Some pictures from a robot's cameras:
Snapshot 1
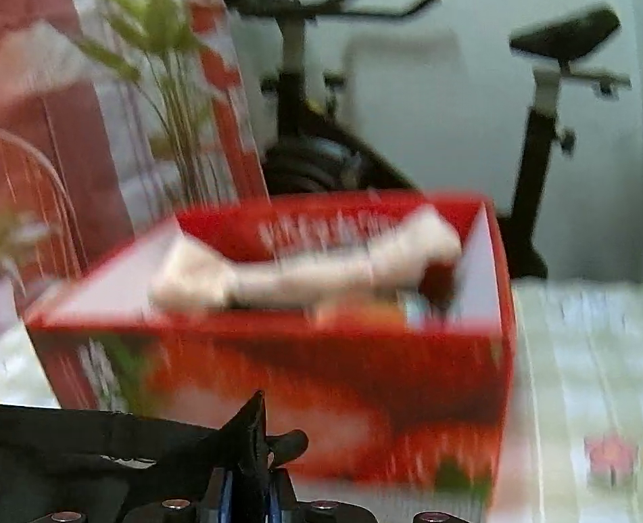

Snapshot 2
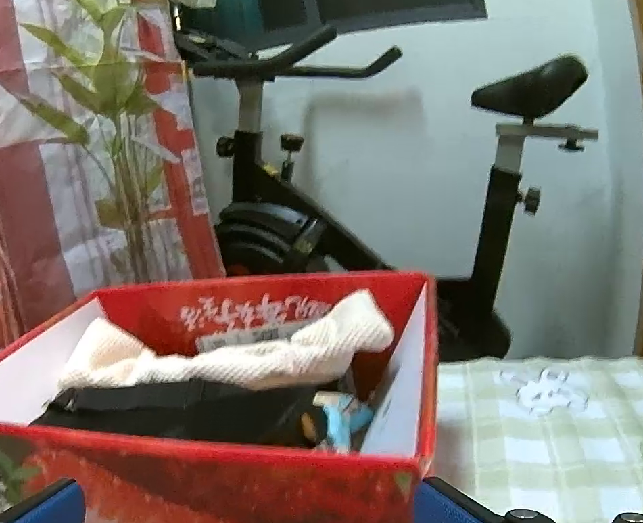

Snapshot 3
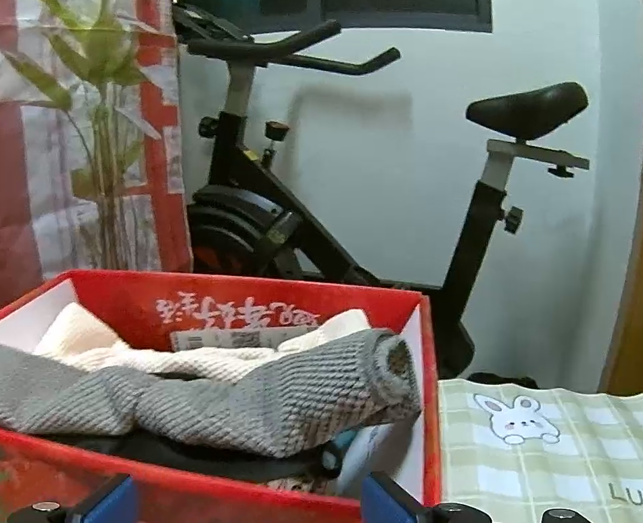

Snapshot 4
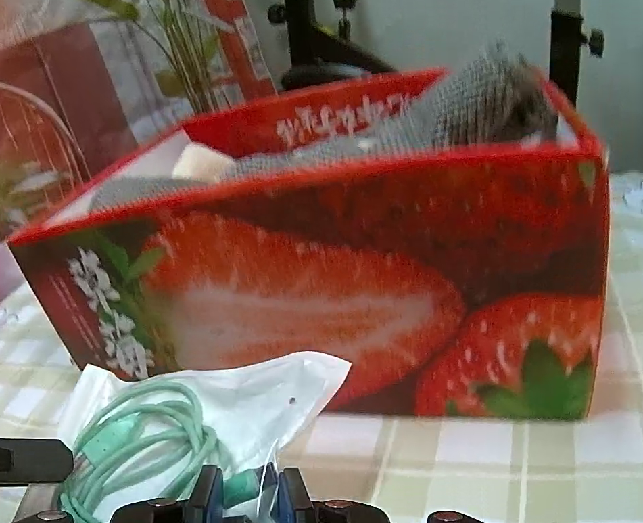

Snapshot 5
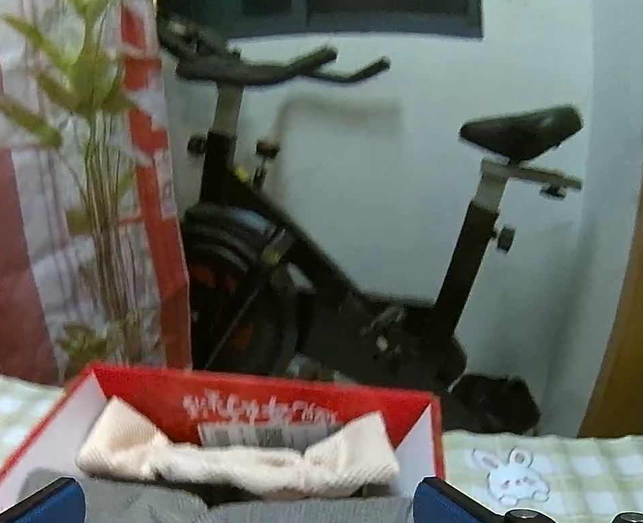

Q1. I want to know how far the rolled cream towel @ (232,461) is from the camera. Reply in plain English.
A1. Measured from the camera, the rolled cream towel @ (232,461) is 363 mm away.

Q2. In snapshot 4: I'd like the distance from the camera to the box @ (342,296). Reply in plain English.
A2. From the lens, the box @ (342,296) is about 214 mm away.

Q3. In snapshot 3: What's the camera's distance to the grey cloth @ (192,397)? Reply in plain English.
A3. From where the picture was taken, the grey cloth @ (192,397) is about 246 mm away.

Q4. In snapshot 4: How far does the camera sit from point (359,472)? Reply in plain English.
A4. In camera coordinates, point (359,472) has a depth of 217 mm.

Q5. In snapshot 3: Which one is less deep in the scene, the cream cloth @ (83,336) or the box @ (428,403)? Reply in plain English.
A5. Of the cream cloth @ (83,336) and the box @ (428,403), nearest the camera position is the box.

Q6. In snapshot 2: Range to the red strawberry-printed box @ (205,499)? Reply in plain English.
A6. The estimated depth of the red strawberry-printed box @ (205,499) from the camera is 191 mm.

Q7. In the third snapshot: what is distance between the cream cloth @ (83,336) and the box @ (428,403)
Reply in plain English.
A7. Measured point to point, the cream cloth @ (83,336) and the box @ (428,403) are 267 mm apart.

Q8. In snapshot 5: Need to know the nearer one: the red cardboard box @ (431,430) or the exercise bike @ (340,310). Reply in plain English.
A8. From the camera's viewpoint, the closer of the red cardboard box @ (431,430) and the exercise bike @ (340,310) is the red cardboard box.

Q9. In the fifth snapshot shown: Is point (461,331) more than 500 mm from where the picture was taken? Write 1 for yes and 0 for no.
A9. 1

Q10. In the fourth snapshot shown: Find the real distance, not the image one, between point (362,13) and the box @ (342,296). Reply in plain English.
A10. Straight-line distance, point (362,13) to the box @ (342,296): 1295 mm.

